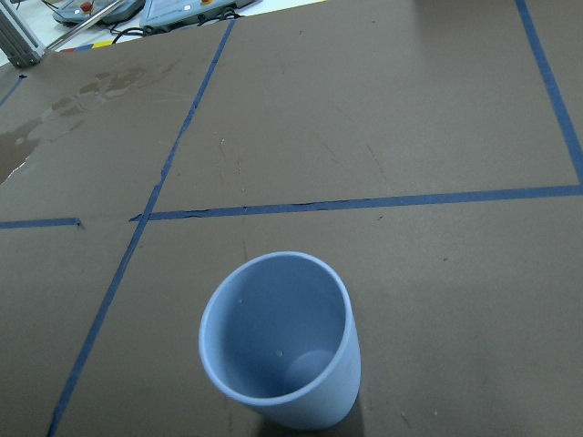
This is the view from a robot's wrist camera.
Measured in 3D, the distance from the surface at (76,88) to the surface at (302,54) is 0.372 m.
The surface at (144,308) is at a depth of 0.362 m.
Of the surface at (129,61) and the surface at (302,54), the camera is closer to the surface at (302,54).
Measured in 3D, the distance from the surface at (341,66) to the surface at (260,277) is 0.357 m.
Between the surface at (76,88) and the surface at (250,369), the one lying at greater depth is the surface at (76,88).
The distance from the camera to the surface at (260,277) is 0.238 m.
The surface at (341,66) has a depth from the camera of 0.511 m.
